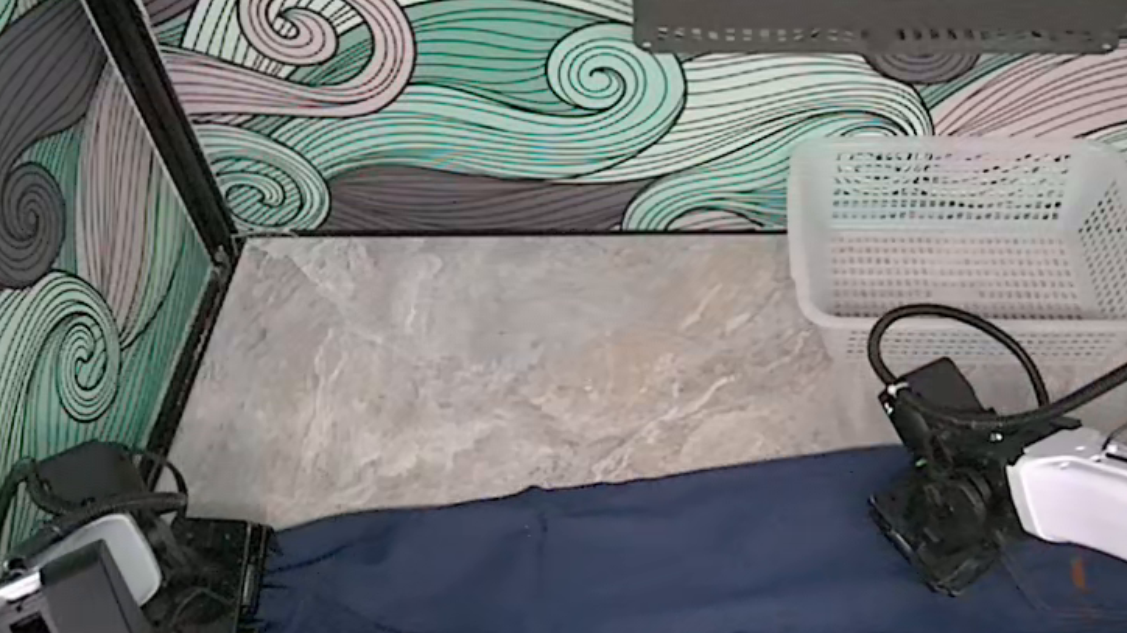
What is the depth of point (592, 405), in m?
1.108
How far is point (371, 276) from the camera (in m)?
1.216
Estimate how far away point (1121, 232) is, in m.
1.157
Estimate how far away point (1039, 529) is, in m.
0.704
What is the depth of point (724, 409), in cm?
110.4
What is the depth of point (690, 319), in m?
1.180
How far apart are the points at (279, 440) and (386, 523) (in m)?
0.177
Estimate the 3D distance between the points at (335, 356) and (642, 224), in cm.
36.3
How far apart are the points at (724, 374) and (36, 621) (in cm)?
69.8
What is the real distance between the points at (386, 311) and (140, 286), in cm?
23.7
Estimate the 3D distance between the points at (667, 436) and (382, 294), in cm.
35.8
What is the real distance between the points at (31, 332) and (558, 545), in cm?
47.5
